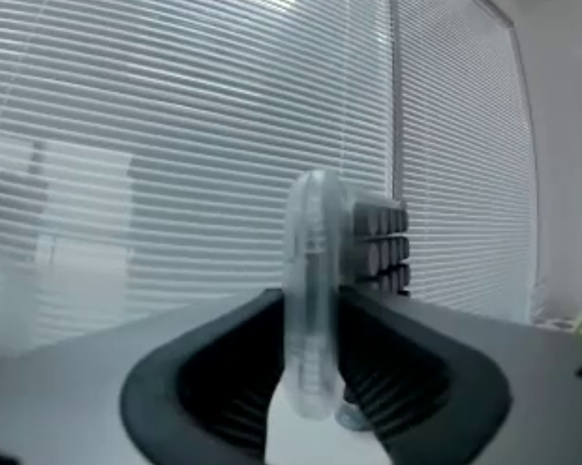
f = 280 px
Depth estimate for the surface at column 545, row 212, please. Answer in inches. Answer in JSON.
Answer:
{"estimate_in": 45.4}
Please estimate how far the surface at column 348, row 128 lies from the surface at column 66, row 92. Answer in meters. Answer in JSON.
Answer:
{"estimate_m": 0.597}
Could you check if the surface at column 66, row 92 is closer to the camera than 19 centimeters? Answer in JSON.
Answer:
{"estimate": false}
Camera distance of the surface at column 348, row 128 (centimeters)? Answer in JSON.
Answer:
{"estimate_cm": 63.7}
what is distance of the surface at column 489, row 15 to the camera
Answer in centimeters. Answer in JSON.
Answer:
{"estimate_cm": 92.4}
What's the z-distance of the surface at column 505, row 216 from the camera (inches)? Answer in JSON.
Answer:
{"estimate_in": 39.0}
